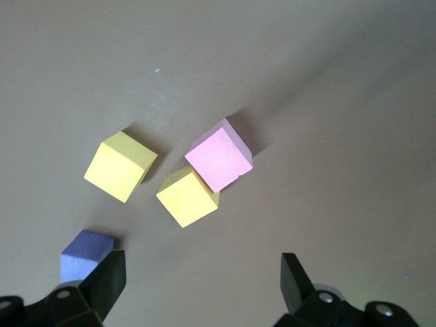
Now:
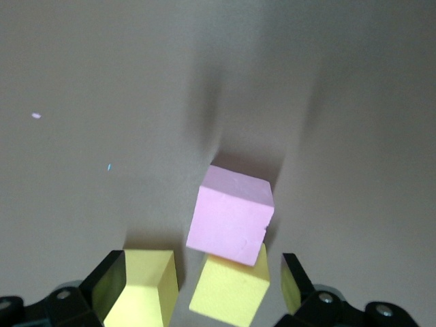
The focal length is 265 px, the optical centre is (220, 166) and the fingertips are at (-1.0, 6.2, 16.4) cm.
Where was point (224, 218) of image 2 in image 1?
[221, 155]
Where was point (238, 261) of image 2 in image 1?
[208, 185]
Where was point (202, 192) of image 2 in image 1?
[220, 132]
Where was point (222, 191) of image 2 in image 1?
[231, 139]
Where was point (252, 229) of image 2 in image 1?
[231, 171]
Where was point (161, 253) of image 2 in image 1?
[149, 151]
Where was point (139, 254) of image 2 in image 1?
[134, 142]
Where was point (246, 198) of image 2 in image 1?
[241, 152]
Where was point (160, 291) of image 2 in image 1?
[143, 174]
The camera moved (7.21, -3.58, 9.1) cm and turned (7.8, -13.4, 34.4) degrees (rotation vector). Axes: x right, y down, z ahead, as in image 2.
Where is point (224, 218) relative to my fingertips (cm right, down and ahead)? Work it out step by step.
In image 1: (221, 155)
Lens distortion: small
With the camera's turn undone = (221, 155) rotated by (-7.8, 13.4, -34.4) degrees = (285, 172)
Shift in x = 285 − 224 = 61 px
Pixels from centre = 285 − 220 = 65 px
Depth = (focal length × move right − pixels from centre × move ahead) / shift = (265 × 7.21 − 65 × 9.1) / 61 = (1910.65 − 591.5) / 61 = 1319.15 / 61 = 21.6 cm
Right of the camera = (x − centre x) × depth / focal length = (224 − 220) × 21.6 / 265 = 0.3 cm
Down from the camera = (y − centre y) × depth / focal length = (218 − 166) × 21.6 / 265 = 4.2 cm
From the fingertips = (right, down, depth) − fingertips = (0.3, 4.2, 21.6) − (-1.0, 6.2, 16.4) = (1.3, -2.0, 5.2) cm
If I closed now, would that point be between the fingertips? no
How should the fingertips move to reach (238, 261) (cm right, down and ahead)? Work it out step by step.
In image 1: (208, 185)
Lens distortion: small
With the camera's turn undone = (208, 185) rotated by (-7.8, 13.4, -34.4) degrees = (292, 206)
Shift in y = 206 − 261 = -55 px
Pixels from centre = 206 − 166 = 40 px
Depth = (focal length × move down − pixels from centre × move ahead) / shift = (265 × (-3.58) − 40 × 9.1) / (-55) = (-948.7 − 364) / (-55) = -1312.7 / (-55) = 23.9 cm
Right of the camera = (x − centre x) × depth / focal length = (238 − 220) × 23.9 / 265 = 1.6 cm
Down from the camera = (y − centre y) × depth / focal length = (261 − 166) × 23.9 / 265 = 8.6 cm
From the fingertips = (right, down, depth) − fingertips = (1.6, 8.6, 23.9) − (-1.0, 6.2, 16.4) = (2.6, 2.4, 7.5) cm
If I closed now, would that point be between the fingertips? no
